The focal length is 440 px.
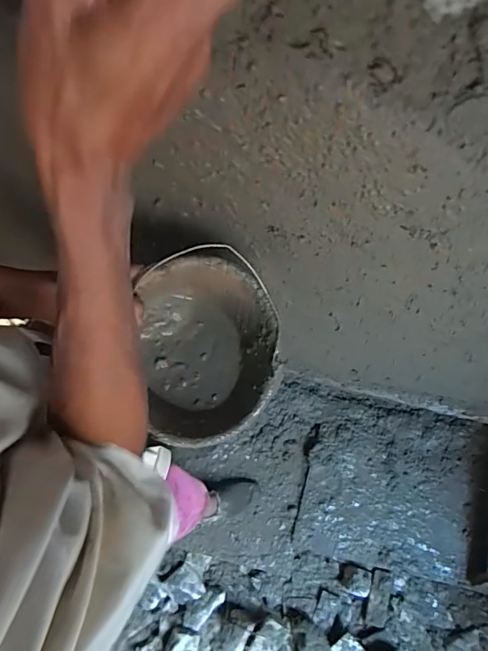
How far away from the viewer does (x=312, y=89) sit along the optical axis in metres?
0.449

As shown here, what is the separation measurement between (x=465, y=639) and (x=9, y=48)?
1650mm

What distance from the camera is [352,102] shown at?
44.3 cm

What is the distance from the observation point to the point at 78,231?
0.276 metres

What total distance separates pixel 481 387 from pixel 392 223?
0.611m

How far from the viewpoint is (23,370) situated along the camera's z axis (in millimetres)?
359

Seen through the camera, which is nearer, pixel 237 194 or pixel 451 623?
pixel 237 194

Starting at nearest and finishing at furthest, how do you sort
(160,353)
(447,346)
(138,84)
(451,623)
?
(138,84)
(160,353)
(447,346)
(451,623)

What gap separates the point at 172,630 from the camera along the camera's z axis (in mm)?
1243

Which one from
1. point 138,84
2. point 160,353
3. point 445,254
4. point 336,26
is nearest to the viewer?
point 138,84

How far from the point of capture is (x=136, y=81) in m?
0.232

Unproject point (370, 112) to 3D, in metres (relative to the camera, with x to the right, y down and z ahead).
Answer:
(0.127, -0.192, 0.444)

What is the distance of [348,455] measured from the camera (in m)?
1.328

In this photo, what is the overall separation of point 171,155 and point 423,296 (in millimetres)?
418

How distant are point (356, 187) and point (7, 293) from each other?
393 millimetres

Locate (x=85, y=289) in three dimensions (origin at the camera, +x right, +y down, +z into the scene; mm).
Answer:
(-91, -15, 291)

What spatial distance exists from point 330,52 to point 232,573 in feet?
4.548

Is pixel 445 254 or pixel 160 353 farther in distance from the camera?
pixel 160 353

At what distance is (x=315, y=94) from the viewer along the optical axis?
0.452m

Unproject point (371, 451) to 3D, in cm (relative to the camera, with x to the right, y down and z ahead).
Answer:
(42.9, 42.8, 133.4)

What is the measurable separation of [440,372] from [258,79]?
744 mm

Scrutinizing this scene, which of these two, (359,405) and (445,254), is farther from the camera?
(359,405)

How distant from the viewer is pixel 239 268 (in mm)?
637
